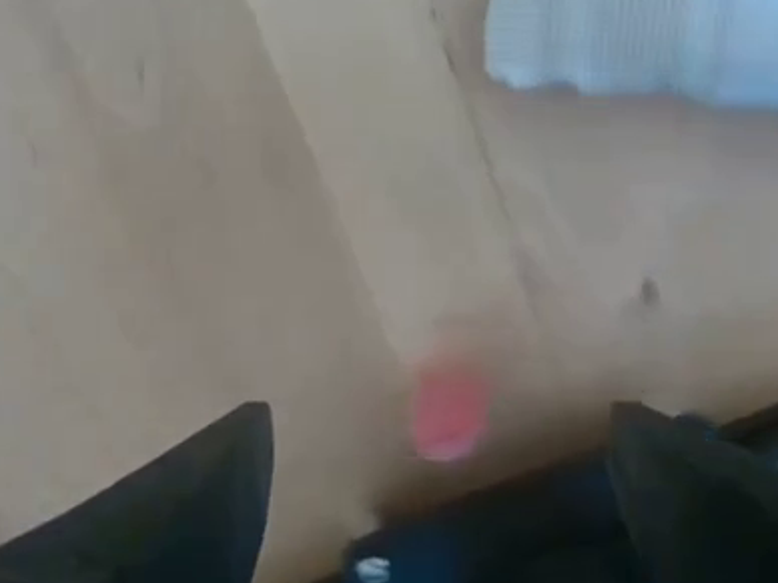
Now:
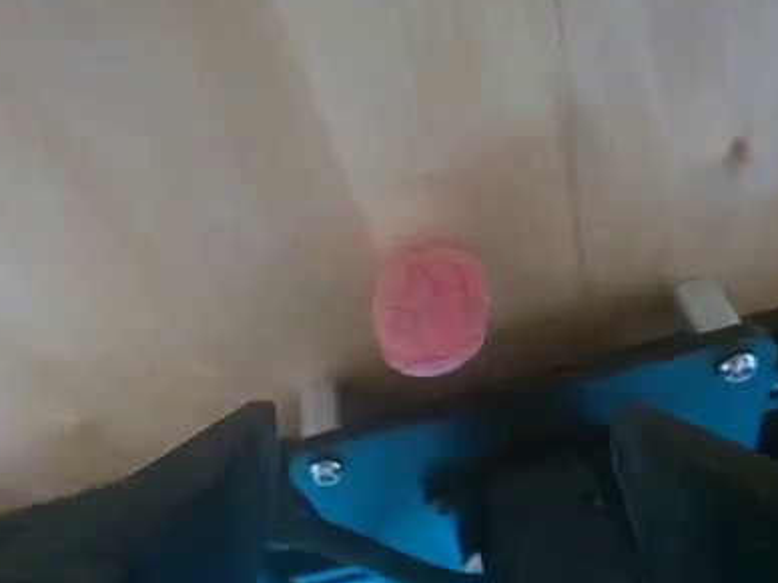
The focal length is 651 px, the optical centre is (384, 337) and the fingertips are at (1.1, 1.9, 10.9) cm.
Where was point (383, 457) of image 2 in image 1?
[423, 551]
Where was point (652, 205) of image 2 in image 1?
[599, 333]
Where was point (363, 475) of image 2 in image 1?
[409, 570]
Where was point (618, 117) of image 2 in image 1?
[559, 272]
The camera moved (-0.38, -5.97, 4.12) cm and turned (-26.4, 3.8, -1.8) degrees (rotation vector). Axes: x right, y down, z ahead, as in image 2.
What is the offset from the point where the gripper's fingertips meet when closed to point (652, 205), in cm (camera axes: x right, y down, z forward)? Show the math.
Match in image 1: (599, 333)
Lens distortion: small
With the camera's turn undone = (599, 333) rotated by (26.4, -3.8, 1.8) degrees = (578, 20)
Shift in y = 20 - 205 = -185 px
Pixels from centre = 20 - 337 = -317 px
Depth = (focal length · move down - pixels from centre · move ahead) / shift = (651 · (-5.97) - (-317) · 4.12) / (-185) = (-3886.47 - (-1306.04)) / (-185) = -2580.43 / (-185) = 13.9 cm
Right of the camera = (x - centre x) · depth / focal length = (652 - 384) · 13.9 / 651 = 5.7 cm
Down from the camera = (y - centre y) · depth / focal length = (205 - 337) · 13.9 / 651 = -2.8 cm
Offset = (right, down, depth) - fingertips = (5.7, -2.8, 13.9) - (1.1, 1.9, 10.9) = (4.6, -4.7, 3.0) cm
Between the fingers? no
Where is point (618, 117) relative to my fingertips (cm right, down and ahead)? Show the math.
Match in image 1: (559, 272)
Lens distortion: small
With the camera's turn undone = (559, 272) rotated by (26.4, -3.8, 1.8) degrees = (546, -61)
Shift in y = -61 - 117 = -178 px
Pixels from centre = -61 - 337 = -398 px
Depth = (focal length · move down - pixels from centre · move ahead) / shift = (651 · (-5.97) - (-398) · 4.12) / (-178) = (-3886.47 - (-1639.76)) / (-178) = -2246.71 / (-178) = 12.6 cm
Right of the camera = (x - centre x) · depth / focal length = (618 - 384) · 12.6 / 651 = 4.5 cm
Down from the camera = (y - centre y) · depth / focal length = (117 - 337) · 12.6 / 651 = -4.3 cm
Offset = (right, down, depth) - fingertips = (4.5, -4.3, 12.6) - (1.1, 1.9, 10.9) = (3.4, -6.2, 1.7) cm
Between the fingers? no
